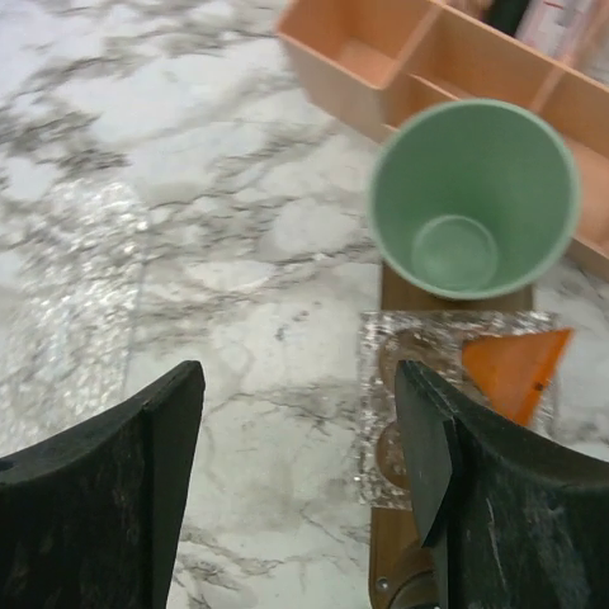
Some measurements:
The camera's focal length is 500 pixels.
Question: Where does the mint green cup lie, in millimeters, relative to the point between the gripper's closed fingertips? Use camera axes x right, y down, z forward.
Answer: 105, -79, 173

